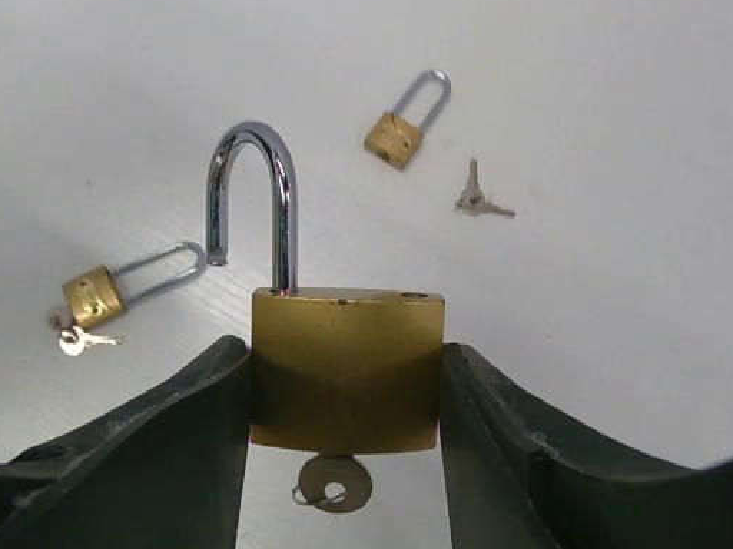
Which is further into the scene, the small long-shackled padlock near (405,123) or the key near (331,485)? small long-shackled padlock
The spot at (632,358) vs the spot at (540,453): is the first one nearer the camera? no
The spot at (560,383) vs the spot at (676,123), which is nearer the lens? spot at (560,383)
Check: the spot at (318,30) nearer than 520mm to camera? yes
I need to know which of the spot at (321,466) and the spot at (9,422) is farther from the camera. spot at (9,422)
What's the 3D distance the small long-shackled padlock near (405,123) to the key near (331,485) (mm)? 262
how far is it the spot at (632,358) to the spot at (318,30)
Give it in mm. 296
